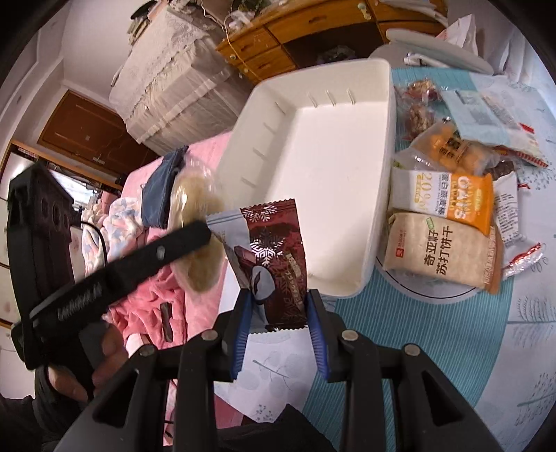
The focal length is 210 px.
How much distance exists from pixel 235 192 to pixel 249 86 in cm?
122.1

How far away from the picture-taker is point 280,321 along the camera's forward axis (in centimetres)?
11.8

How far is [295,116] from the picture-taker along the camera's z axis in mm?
358

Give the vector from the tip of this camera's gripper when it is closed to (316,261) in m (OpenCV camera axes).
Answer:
(0.047, -0.008, 0.142)

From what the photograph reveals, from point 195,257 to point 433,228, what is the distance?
0.202 m

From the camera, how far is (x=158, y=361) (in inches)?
2.48

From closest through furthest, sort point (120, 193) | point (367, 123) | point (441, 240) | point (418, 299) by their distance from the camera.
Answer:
point (441, 240), point (418, 299), point (367, 123), point (120, 193)

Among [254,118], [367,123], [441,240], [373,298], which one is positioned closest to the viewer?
[441,240]

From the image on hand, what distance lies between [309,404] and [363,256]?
212 mm

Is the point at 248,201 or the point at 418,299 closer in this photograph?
the point at 418,299

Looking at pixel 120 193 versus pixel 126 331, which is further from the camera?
pixel 120 193

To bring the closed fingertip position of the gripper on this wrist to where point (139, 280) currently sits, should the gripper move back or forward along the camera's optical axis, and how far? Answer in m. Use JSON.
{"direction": "back", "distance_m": 0.041}

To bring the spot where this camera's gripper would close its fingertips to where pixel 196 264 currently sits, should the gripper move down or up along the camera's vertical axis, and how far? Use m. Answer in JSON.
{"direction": "up", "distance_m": 0.019}

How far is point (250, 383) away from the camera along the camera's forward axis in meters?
0.277

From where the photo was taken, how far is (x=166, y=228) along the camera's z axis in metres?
0.810

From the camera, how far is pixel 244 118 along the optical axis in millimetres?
317

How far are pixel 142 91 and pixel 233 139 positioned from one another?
5.491 ft

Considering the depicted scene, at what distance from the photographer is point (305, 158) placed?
32.2cm

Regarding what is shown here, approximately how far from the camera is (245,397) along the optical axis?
0.274 meters

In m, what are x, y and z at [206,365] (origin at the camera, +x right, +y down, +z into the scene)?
(-0.025, 0.043, 0.061)

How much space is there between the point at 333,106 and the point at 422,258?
0.298 metres

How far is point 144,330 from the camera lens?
720 mm

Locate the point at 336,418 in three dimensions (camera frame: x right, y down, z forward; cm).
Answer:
(7.5, 23.1, 19.5)

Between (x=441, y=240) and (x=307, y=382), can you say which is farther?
(x=307, y=382)

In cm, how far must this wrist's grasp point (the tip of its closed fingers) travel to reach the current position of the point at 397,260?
12.7

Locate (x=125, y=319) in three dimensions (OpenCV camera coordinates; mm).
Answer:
(-779, 407, 818)

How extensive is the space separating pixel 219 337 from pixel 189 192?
102 millimetres
